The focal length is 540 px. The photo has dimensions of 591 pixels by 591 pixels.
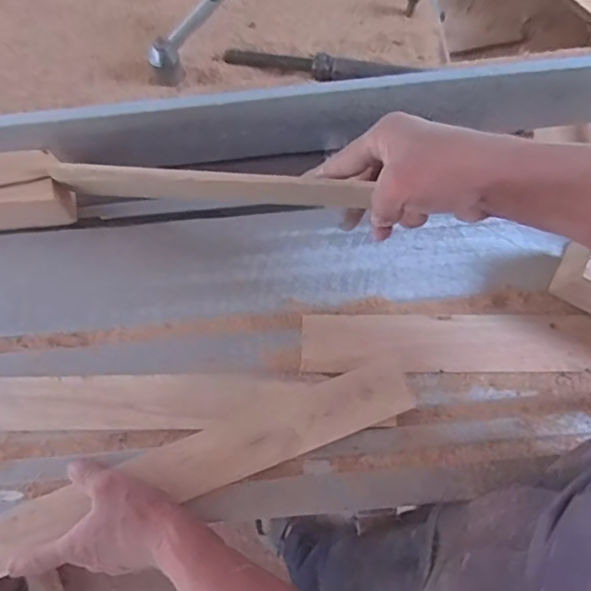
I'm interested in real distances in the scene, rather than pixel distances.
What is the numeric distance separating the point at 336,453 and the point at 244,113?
334mm

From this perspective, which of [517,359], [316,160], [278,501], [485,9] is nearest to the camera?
[278,501]

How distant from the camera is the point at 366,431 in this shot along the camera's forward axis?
0.509m

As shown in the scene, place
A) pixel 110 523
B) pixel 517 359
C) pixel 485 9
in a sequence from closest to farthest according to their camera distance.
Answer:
1. pixel 110 523
2. pixel 517 359
3. pixel 485 9

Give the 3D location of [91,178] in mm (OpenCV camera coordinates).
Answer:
(-191, -108, 500)

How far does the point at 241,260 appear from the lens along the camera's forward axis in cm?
56.1

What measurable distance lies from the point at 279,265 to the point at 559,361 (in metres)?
0.292

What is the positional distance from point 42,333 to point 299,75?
1.207 feet

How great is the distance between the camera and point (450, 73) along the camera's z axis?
518 mm

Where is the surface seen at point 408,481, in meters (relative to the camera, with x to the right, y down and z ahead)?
(0.104, 0.173, 0.497)

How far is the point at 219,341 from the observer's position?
1.714ft

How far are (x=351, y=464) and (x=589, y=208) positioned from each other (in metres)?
0.291

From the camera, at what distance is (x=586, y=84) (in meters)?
0.540

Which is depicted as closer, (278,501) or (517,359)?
(278,501)

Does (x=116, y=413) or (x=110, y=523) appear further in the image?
(x=116, y=413)

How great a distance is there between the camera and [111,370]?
0.508 meters

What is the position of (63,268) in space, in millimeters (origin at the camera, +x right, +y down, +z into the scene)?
(-244, -28, 557)

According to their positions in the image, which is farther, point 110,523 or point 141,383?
point 141,383

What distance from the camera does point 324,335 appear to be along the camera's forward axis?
1.748 ft

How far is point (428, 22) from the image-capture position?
1.954 feet

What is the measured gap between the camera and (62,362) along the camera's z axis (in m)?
0.511

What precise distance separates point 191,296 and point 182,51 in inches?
10.01

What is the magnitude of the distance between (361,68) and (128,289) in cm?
32.0
